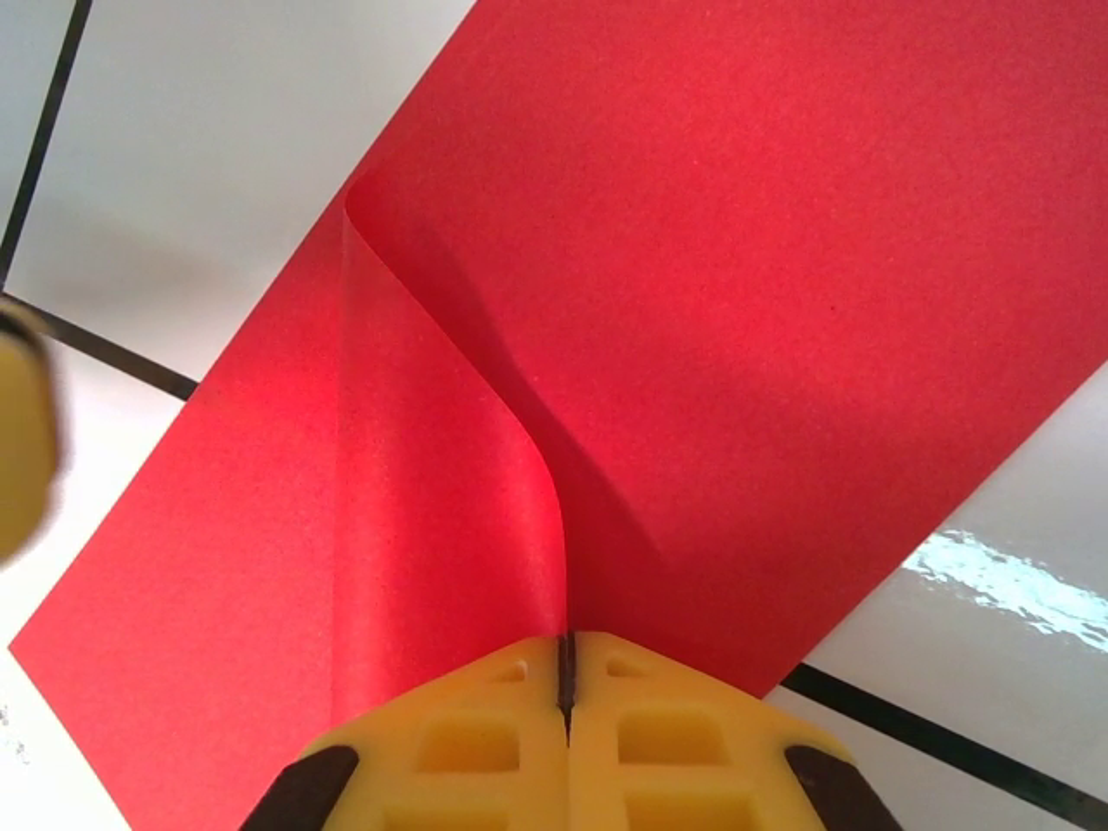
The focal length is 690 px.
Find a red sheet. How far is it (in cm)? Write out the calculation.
Position in the image: (721, 284)
Endpoints: (367, 159), (828, 628)
Size in pixels = sqrt((828 - 367)^2 + (628 - 159)^2) = 658 px
Physical size ≈ 9.3 cm
Distance from the camera = focal length * physical size / size in pixels = 690 * 9.3 / 658 = 9.8 cm
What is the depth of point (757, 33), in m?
0.09
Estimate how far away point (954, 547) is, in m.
0.08
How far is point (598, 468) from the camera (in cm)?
9.2
